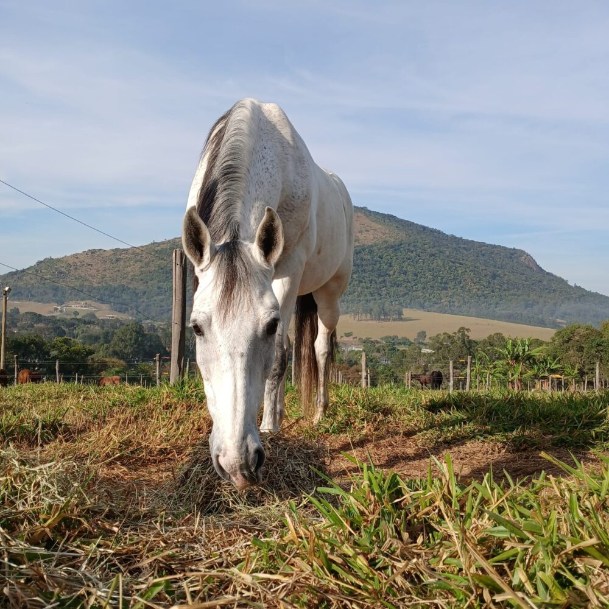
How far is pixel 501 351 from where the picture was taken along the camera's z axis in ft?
36.9

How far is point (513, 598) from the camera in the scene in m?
1.32

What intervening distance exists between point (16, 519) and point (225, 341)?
1.08 metres

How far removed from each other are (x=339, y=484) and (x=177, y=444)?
5.06ft

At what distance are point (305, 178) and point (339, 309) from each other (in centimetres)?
233

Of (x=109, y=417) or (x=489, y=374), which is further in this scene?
(x=489, y=374)

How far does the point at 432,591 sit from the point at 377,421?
404cm

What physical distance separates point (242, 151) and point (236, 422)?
6.20 feet

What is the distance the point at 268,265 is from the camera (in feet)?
9.28

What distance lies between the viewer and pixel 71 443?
4.09 meters

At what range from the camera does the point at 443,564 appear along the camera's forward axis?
1.58 m

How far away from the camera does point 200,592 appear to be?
5.26 ft

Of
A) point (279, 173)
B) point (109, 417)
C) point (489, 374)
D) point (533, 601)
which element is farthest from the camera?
point (489, 374)

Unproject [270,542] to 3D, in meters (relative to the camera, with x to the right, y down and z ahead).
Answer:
(-0.12, 0.82, 1.82)

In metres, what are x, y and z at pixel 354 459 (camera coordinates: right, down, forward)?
(0.22, 0.68, 2.32)

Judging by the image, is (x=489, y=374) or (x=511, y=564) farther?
(x=489, y=374)

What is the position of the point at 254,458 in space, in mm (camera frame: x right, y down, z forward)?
(-218, 674, 2318)

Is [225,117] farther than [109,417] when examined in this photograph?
No

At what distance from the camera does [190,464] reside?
324 centimetres

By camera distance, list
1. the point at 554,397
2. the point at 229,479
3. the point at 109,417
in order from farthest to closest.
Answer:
the point at 554,397
the point at 109,417
the point at 229,479

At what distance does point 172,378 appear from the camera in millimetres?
7297

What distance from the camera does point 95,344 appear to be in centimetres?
5588

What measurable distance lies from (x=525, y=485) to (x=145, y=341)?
5029 centimetres
